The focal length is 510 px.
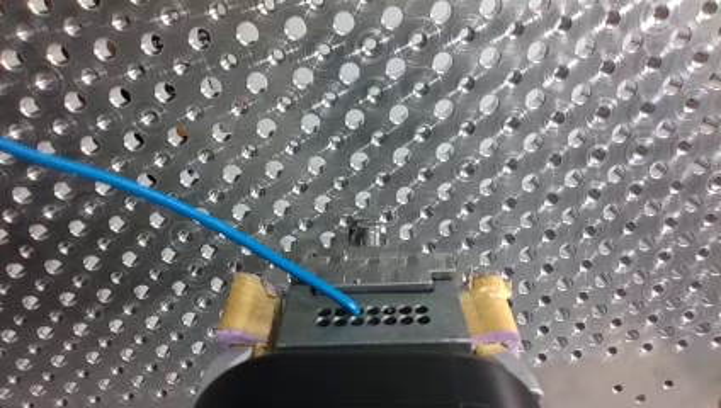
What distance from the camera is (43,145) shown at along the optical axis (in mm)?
231

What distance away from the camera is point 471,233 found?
255 mm

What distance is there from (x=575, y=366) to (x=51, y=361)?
0.973ft

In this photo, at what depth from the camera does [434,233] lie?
0.254 m

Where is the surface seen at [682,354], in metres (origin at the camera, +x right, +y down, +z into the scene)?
(0.183, 0.078, 0.294)

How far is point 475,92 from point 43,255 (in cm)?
22.4

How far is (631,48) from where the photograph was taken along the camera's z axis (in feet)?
0.713

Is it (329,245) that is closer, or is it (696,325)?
(329,245)

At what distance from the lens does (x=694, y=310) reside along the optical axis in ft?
0.917

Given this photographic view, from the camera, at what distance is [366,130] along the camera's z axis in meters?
0.231

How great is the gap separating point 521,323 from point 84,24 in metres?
0.253

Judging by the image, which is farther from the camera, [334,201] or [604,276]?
[604,276]

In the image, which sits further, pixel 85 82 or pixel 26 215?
pixel 26 215

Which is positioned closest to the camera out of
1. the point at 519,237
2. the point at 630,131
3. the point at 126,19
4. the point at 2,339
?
the point at 126,19

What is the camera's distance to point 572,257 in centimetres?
26.3

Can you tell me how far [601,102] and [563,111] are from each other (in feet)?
0.053

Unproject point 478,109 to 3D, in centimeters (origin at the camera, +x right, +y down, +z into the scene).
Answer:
(5.1, -4.8, 22.7)

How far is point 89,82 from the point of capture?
0.219m

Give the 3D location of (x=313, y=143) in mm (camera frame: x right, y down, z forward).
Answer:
(-22, -34, 233)

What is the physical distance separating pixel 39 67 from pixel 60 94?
0.013 m

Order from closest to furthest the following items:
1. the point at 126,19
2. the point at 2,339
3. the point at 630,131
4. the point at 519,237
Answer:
the point at 126,19, the point at 630,131, the point at 519,237, the point at 2,339

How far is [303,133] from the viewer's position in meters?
0.231

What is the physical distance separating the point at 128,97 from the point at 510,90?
16.6cm
